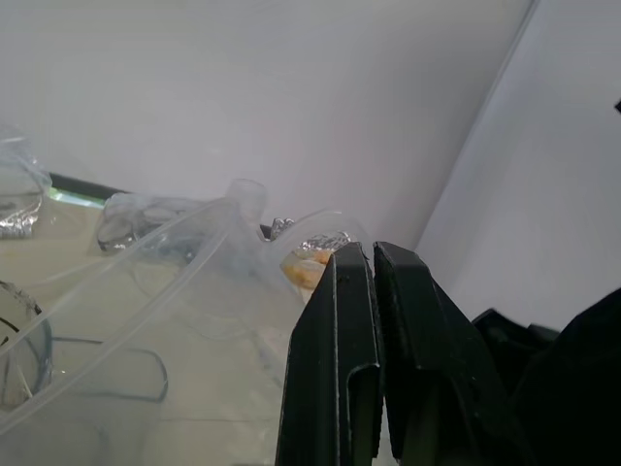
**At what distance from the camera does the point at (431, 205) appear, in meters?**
0.954 m

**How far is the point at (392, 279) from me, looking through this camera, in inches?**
2.8 in

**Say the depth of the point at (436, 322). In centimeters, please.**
6.3 cm

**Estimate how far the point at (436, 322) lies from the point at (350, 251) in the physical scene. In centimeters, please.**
2.6 cm

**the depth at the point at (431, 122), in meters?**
0.840 m

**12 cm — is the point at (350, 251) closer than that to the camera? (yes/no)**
Yes

